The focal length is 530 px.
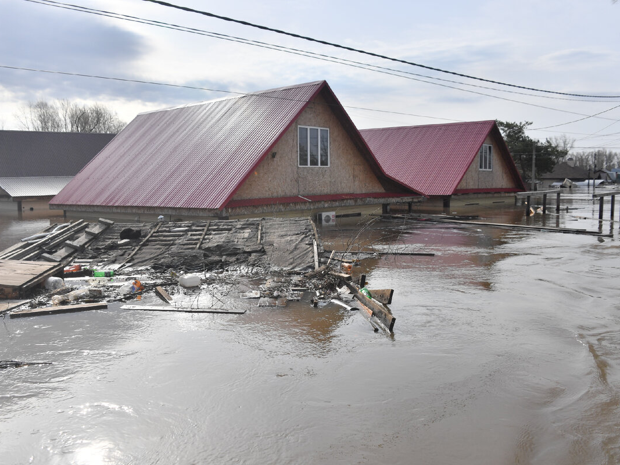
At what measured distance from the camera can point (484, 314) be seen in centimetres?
853

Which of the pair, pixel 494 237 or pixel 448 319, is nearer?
pixel 448 319

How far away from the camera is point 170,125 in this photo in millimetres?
27110

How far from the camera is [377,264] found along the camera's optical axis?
13177 millimetres

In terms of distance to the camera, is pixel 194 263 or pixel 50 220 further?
pixel 50 220

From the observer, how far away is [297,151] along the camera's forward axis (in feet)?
72.4

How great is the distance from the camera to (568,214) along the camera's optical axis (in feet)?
95.0

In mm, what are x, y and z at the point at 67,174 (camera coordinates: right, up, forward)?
(-20586, 4949, 44559)

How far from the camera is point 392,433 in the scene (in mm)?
4715

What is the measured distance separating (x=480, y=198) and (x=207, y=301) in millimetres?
29984

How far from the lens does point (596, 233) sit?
1847cm

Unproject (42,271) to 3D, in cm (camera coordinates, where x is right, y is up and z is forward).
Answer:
(-543, -78, 1067)

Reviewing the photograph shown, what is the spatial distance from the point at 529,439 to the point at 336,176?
65.8ft

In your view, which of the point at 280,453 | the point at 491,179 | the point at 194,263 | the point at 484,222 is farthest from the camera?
the point at 491,179

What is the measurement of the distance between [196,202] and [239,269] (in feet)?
22.5

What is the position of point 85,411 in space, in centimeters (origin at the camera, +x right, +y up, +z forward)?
(-216, -172, 506)

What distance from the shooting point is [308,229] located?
43.9 feet

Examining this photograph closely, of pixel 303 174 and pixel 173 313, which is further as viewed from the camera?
pixel 303 174

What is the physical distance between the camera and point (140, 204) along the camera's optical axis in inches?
815

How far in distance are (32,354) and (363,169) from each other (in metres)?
20.5

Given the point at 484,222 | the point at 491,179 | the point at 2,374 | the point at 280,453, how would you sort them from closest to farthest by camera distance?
the point at 280,453
the point at 2,374
the point at 484,222
the point at 491,179

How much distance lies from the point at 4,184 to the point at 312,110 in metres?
28.7

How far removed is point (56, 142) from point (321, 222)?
33866 millimetres
